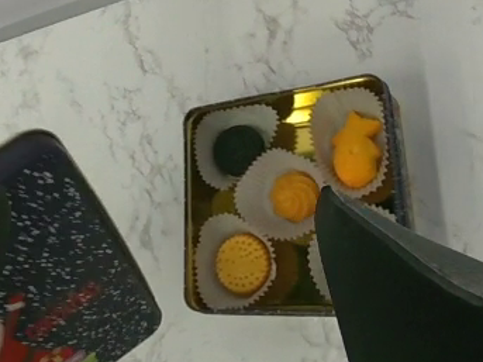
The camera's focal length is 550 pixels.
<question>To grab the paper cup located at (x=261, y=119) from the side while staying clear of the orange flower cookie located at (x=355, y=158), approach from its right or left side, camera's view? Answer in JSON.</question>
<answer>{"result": "left"}</answer>
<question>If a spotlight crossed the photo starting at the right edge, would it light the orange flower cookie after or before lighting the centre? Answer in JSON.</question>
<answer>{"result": "before"}</answer>
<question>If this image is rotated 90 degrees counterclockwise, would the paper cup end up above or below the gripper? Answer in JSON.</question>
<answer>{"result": "above"}</answer>
